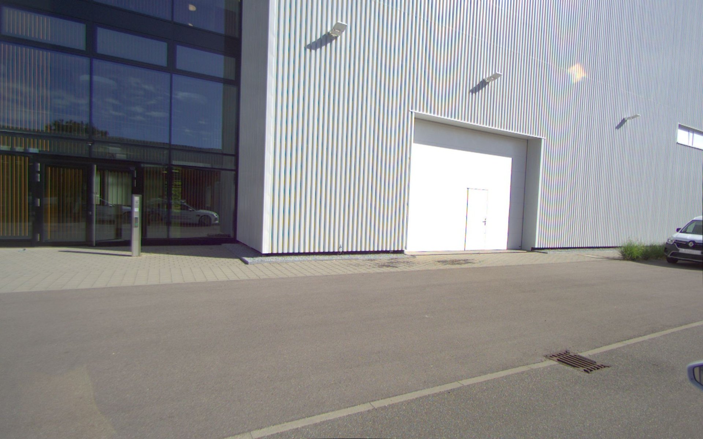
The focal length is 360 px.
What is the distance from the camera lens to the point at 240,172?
11981 mm

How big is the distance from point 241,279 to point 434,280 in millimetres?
3983

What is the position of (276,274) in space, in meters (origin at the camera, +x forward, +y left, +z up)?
(7.36, 1.59, -1.04)

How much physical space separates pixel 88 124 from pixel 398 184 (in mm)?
9326

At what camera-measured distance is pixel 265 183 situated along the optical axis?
367 inches

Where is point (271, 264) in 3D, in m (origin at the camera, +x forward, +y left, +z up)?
(8.42, 1.93, -0.96)

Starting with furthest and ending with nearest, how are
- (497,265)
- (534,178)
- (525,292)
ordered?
(534,178) > (497,265) > (525,292)

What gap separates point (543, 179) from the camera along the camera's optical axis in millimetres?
14686

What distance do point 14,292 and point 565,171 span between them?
17457 millimetres

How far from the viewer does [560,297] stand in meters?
6.97

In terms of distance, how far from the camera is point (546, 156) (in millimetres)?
14721

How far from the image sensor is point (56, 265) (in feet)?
24.0

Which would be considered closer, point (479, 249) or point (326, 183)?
point (326, 183)

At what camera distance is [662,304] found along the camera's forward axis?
22.1ft

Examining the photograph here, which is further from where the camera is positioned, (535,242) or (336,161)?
(535,242)

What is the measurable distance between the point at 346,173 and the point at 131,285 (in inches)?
239

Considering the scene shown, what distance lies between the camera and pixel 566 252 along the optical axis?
45.6 ft

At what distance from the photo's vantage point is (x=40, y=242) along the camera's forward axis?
1012 cm

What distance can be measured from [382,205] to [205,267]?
214 inches

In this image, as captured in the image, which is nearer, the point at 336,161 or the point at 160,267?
the point at 160,267

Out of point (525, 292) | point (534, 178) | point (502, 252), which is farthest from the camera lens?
point (534, 178)

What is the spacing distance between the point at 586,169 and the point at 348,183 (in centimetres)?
1199

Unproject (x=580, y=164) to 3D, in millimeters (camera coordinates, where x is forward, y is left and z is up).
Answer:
(15851, -9952, 2424)
